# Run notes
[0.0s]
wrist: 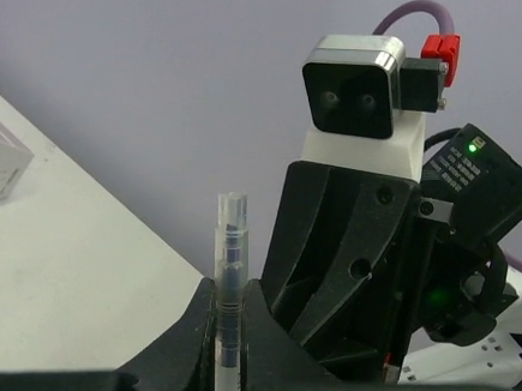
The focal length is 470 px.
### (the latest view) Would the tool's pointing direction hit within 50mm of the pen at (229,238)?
Yes

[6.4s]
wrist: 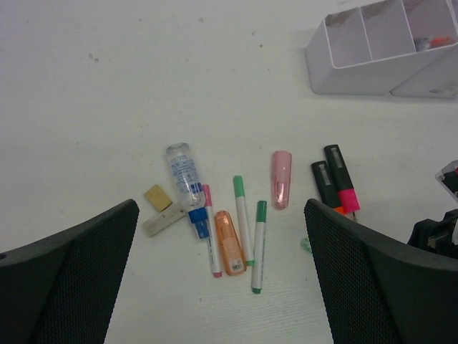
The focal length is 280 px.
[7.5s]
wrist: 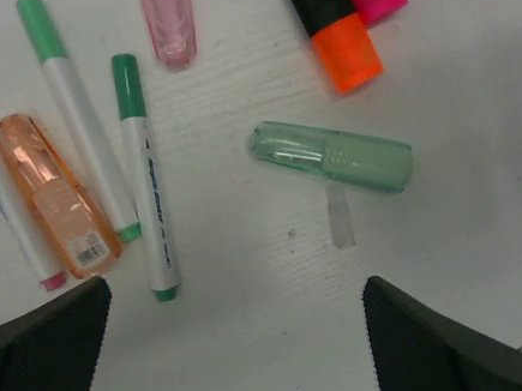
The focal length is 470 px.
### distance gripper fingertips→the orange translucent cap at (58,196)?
119mm

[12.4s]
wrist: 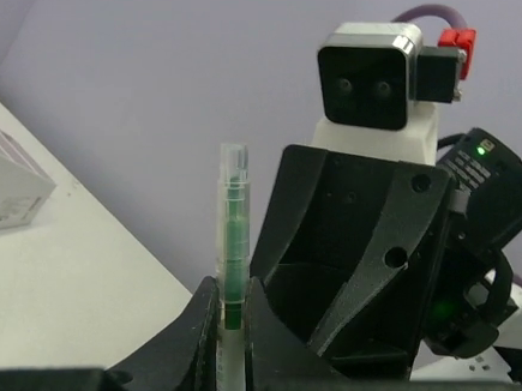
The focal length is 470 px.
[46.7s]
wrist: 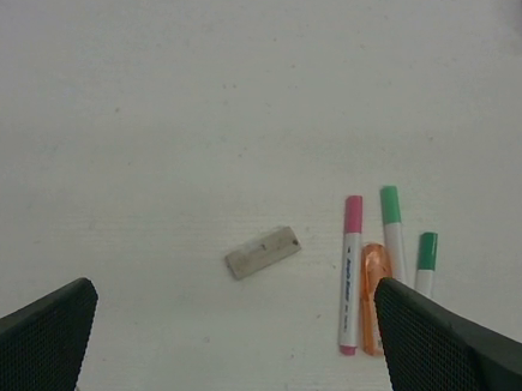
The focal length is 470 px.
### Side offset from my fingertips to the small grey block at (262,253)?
14mm right

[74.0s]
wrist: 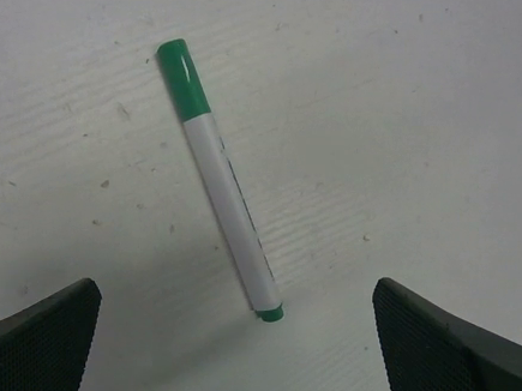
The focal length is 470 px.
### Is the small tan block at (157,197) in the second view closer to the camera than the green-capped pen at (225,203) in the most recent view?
No

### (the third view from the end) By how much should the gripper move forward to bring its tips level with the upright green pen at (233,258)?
7mm

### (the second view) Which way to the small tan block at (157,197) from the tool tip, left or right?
Left

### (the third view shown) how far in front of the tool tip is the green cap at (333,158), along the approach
107mm

